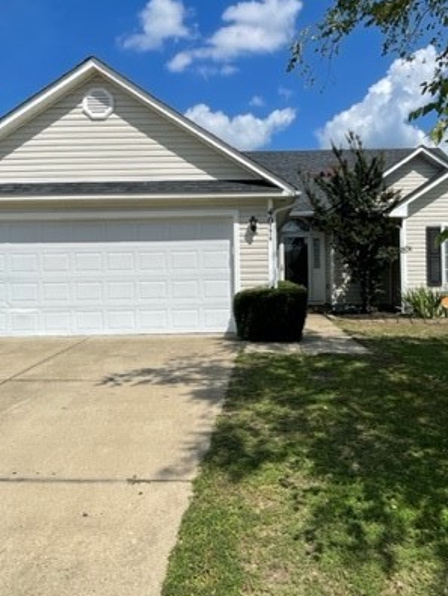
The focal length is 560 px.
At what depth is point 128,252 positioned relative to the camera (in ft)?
36.0

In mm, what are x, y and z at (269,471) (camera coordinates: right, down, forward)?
(329, 1231, 4000)

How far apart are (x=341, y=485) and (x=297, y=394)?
2.40 meters

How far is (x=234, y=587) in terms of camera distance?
8.80 ft

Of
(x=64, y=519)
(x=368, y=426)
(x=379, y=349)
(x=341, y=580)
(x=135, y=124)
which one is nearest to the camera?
(x=341, y=580)

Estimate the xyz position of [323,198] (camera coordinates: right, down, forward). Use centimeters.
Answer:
(320, -320, 1749)

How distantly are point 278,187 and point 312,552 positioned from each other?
8.50m

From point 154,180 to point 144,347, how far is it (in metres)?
3.69

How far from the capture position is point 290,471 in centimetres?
398

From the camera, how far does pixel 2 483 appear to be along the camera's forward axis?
4027 millimetres

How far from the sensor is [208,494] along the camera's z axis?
12.1 ft

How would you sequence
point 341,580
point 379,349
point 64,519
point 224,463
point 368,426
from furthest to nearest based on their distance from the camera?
point 379,349
point 368,426
point 224,463
point 64,519
point 341,580

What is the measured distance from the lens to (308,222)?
57.7ft

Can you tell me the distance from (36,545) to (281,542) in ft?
4.39

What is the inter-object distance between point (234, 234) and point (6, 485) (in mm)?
7532

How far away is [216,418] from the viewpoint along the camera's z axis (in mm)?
5367

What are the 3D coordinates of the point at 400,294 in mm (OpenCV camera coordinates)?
(5146, -97, 15852)

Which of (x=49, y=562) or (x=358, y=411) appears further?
(x=358, y=411)

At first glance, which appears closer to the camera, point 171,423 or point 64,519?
point 64,519

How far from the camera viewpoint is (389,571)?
2.75m

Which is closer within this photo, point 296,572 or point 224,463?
point 296,572

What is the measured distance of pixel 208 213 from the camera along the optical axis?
10901 millimetres

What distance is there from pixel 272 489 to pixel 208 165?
335 inches
